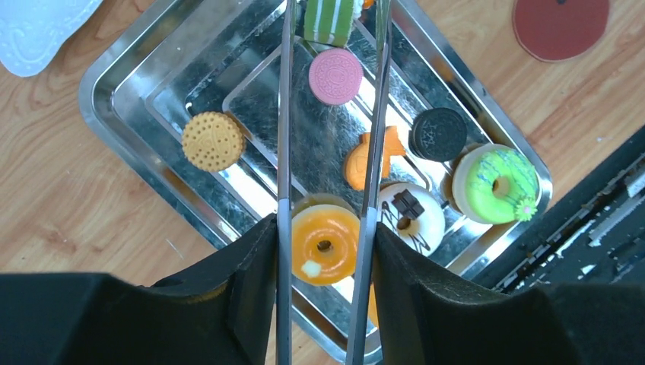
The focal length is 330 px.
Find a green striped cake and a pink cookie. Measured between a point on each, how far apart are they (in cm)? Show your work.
Green striped cake: pixel (329, 16), depth ≈ 24.2 cm
Pink cookie: pixel (335, 76), depth ≈ 26.9 cm
Gap in the image plane ≈ 3.6 cm
Depth gap = 26.9 - 24.2 = 2.7 cm
Distance = √(gap in the image plane² + depth gap²) = √(3.6² + 2.7²) = 4.5 cm
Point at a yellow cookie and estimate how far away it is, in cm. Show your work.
Position in the image: (214, 141)
Edge pixels: (190, 119), (234, 163)
Apparent span = √((234 - 190)² + (163 - 119)²) = 62 px
Physical span ≈ 4.9 cm
Depth = focal length × physical span / apparent span = 330 × 4.9 / 62 = 26.1 cm
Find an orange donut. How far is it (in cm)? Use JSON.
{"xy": [325, 245], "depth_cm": 27.1}
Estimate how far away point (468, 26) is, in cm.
27.8
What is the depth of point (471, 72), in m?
0.28
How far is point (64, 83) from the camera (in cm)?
26.1
